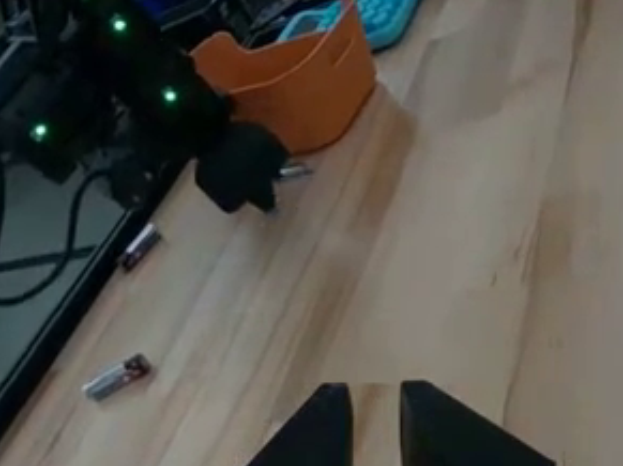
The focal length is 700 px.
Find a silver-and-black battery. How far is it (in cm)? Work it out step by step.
Position in the image: (133, 366)
Edge pixels: (87, 395), (146, 360)
Apparent span = sqrt((146 - 87)^2 + (395 - 360)^2) = 69 px
Real span: about 5.1 cm
Distance = focal length * real span / apparent span = 700 * 5.1 / 69 = 51.7 cm
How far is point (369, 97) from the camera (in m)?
0.62
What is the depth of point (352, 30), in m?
0.59
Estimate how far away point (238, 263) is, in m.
0.54
